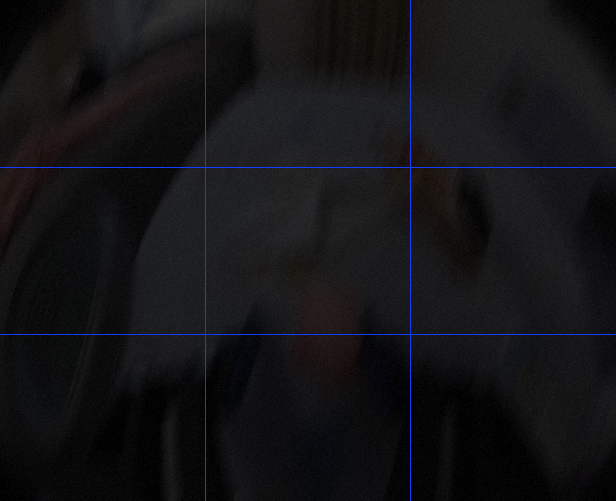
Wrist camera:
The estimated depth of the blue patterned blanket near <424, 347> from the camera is 11.7 centimeters.
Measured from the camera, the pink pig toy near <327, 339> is 9.2 centimeters away.
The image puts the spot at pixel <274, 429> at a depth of 9.6 centimeters.
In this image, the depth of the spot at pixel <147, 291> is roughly 13.5 centimeters.
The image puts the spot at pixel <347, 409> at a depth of 10.2 centimeters.
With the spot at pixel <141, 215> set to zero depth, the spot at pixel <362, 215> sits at -21.8 centimeters.
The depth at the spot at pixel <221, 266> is 14.6 centimeters.
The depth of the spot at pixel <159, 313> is 12.7 centimeters.
